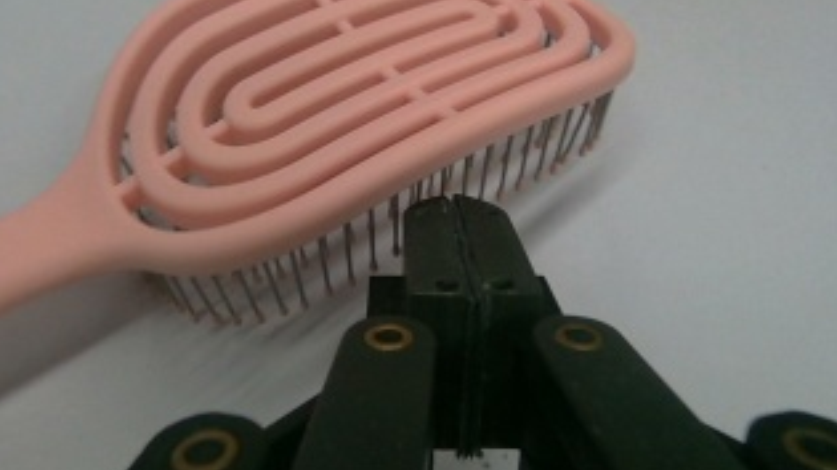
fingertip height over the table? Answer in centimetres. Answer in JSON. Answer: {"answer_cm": 1.9}
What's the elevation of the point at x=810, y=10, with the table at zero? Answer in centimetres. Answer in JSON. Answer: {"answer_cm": 0.0}
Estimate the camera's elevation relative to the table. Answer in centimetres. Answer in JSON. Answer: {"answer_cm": 12.2}
